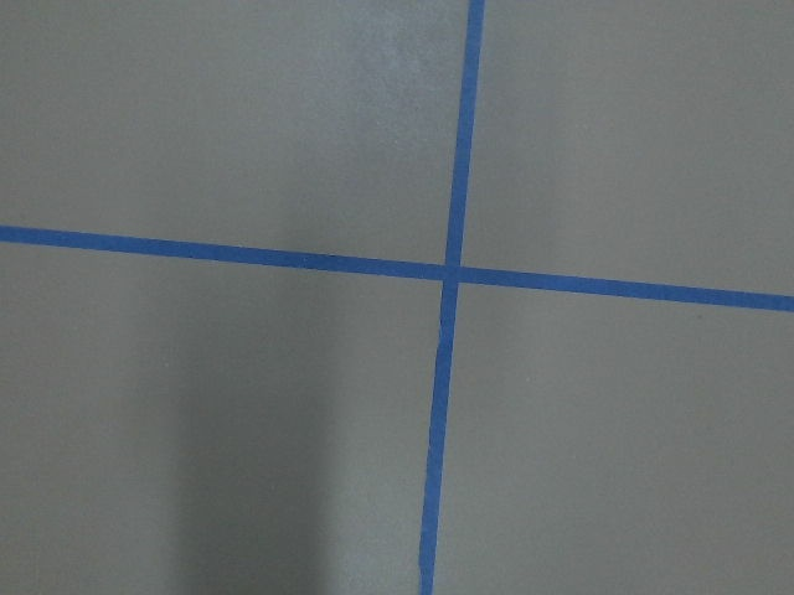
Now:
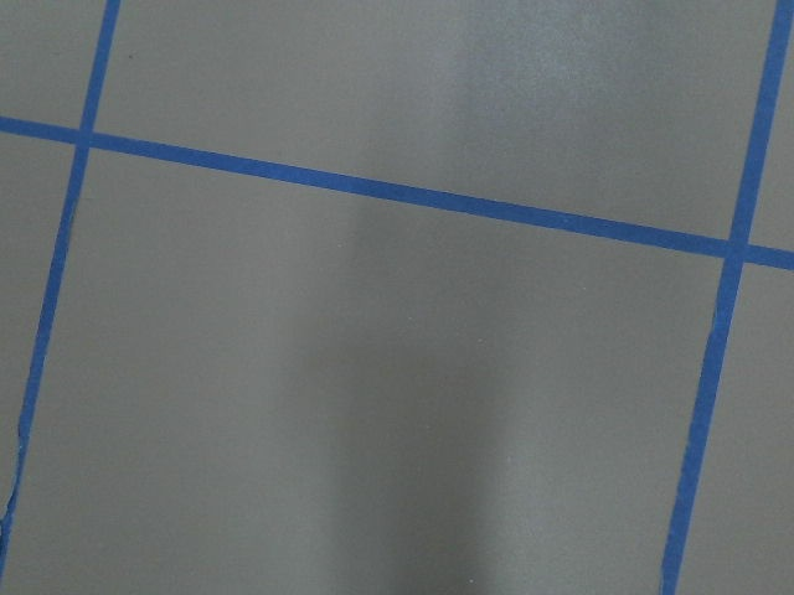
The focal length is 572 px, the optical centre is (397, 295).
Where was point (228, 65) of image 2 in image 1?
out of view
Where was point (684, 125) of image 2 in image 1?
[397, 167]
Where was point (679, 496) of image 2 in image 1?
[427, 496]
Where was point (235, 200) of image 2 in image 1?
out of view
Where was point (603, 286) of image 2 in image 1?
[343, 315]
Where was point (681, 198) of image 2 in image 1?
[402, 231]
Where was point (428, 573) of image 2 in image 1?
out of view
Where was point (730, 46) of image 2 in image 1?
[429, 97]
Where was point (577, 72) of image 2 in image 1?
[301, 124]
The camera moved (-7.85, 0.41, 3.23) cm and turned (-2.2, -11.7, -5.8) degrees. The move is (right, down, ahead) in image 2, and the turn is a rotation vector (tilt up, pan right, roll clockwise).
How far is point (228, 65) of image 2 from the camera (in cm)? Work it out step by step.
Same point in image 1: out of view, so can't triangulate
Estimated depth ≈ 36.0 cm
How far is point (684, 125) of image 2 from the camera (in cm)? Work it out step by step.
Same point in image 1: (397, 167)
Lens distortion: small
With the camera's turn undone = (397, 167) rotated by (2.2, 11.7, 5.8) degrees = (531, 147)
Shift in x = 531 − 684 = -153 px
Pixels from centre = 531 − 397 = 134 px
Depth = (focal length × move right − pixels from centre × move ahead) / shift = (572 × (-7.85) − 134 × 3.23) / (-153) = (-4490.2 − 432.82) / (-153) = -4923.02 / (-153) = 32.2 cm
